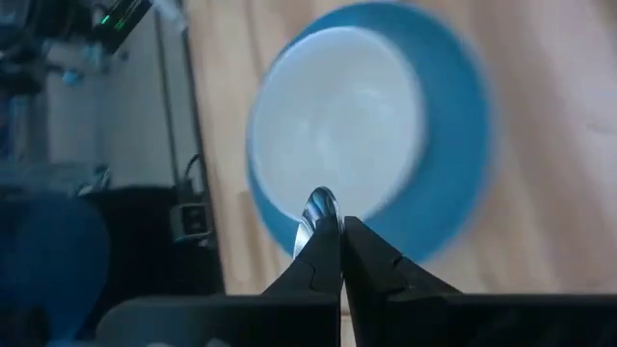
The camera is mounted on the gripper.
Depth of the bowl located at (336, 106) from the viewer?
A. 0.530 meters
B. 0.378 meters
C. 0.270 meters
C

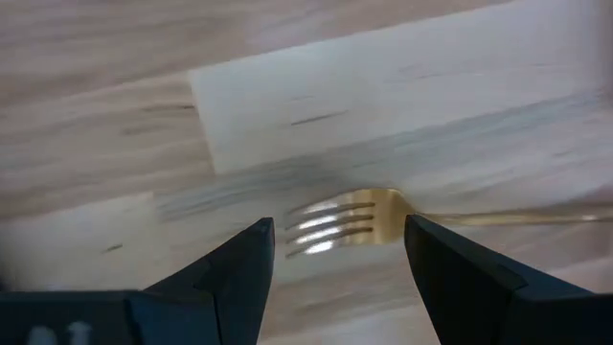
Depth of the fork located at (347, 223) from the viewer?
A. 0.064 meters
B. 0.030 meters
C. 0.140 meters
C

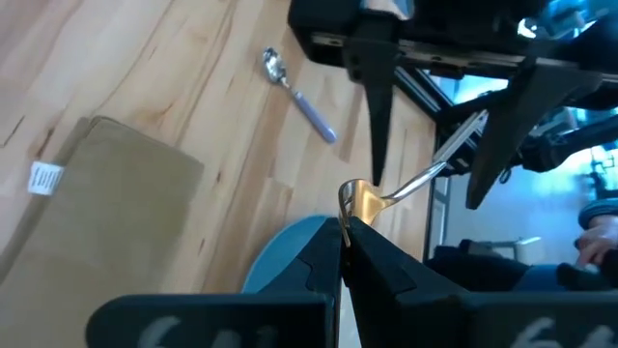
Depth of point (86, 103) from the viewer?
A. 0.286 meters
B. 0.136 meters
A

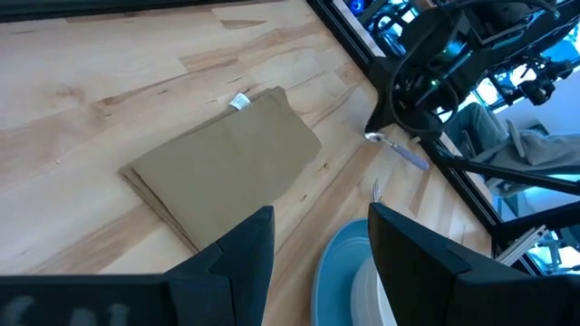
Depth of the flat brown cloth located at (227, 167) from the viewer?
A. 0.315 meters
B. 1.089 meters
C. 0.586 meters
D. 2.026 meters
A

